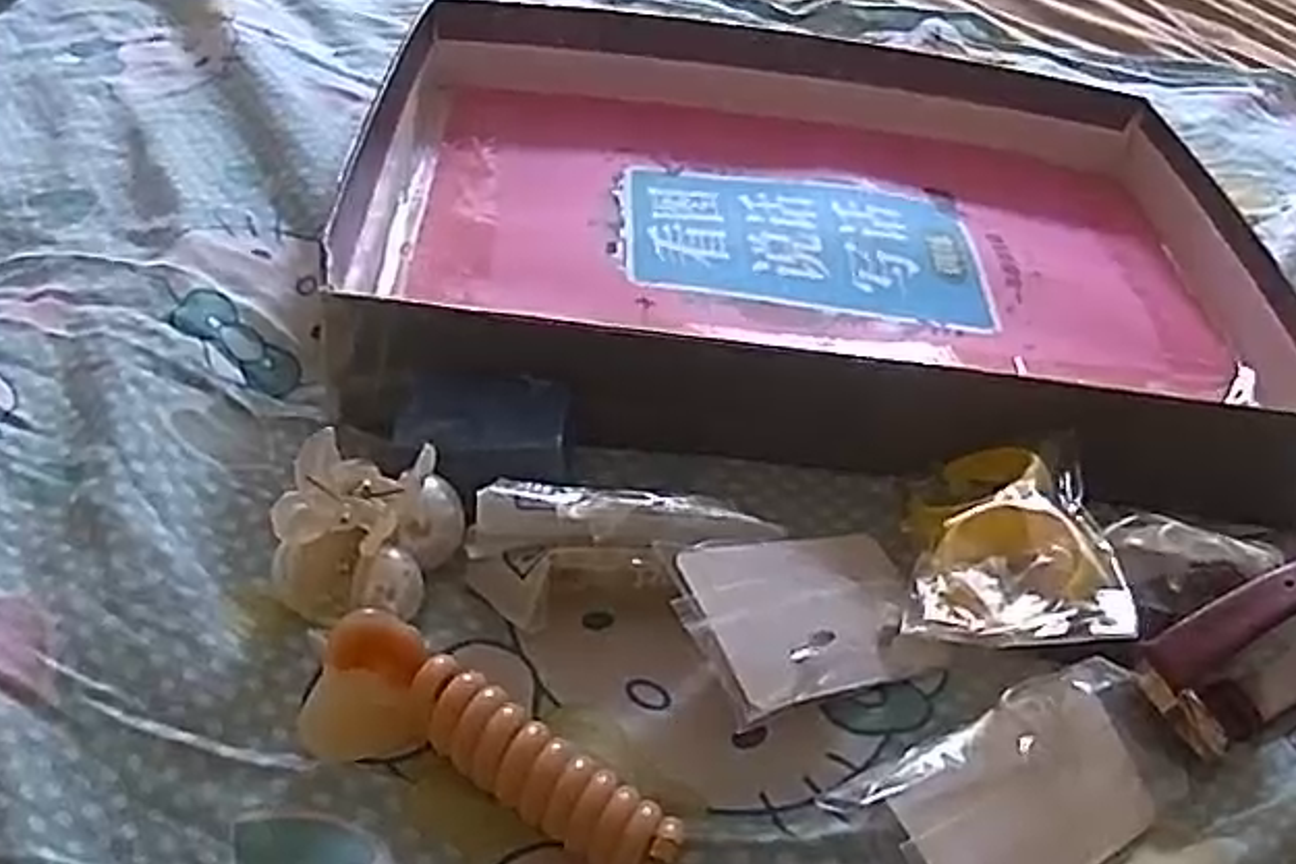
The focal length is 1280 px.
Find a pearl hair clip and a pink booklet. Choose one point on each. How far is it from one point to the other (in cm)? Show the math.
Pearl hair clip: pixel (357, 525), depth ≈ 27.6 cm
Pink booklet: pixel (531, 218), depth ≈ 41.0 cm
Gap in the image plane ≈ 11.6 cm
Depth gap = 41.0 − 27.6 = 13.4 cm
Distance = √(gap in the image plane² + depth gap²) = √(11.6² + 13.4²) = 17.7 cm
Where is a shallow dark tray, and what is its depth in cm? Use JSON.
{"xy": [1245, 266], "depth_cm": 39.6}
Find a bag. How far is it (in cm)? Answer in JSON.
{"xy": [1019, 533], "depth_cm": 27.7}
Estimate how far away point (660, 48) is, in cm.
47.2
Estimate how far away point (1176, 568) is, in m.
0.288
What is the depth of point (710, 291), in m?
0.386
